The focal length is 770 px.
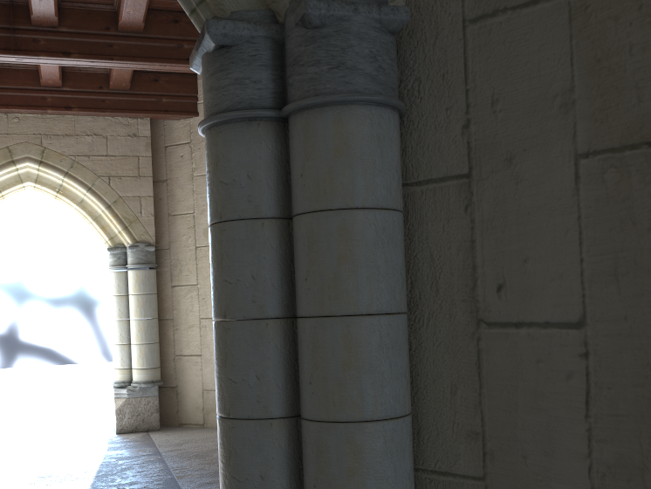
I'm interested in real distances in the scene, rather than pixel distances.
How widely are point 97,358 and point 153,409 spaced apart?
78.4 inches

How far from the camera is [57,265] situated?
8.79 meters

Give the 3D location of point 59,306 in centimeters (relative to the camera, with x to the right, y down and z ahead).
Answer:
(-302, 71, 875)

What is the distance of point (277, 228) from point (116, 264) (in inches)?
230

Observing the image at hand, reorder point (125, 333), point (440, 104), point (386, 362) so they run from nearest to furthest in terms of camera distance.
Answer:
point (386, 362) < point (440, 104) < point (125, 333)

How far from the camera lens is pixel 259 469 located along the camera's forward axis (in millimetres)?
1750

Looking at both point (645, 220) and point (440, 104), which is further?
point (440, 104)

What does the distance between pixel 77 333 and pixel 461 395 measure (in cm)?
774

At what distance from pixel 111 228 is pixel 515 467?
624 centimetres

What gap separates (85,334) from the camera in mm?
8805

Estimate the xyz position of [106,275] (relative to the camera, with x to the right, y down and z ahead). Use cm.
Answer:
(-254, 36, 894)

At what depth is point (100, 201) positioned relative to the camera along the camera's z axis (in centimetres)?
719

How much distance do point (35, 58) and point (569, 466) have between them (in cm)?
513

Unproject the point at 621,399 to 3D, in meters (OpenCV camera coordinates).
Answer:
(0.58, 0.30, 1.49)

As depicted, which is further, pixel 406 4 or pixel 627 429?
pixel 406 4

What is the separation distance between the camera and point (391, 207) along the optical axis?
174cm

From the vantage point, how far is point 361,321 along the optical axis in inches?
65.9

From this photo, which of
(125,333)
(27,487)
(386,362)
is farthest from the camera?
(125,333)

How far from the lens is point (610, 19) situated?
1.54 meters

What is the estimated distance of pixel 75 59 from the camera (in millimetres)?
5683

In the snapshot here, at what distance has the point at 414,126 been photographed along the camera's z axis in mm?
1862

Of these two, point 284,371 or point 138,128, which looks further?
point 138,128

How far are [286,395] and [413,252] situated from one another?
17.8 inches
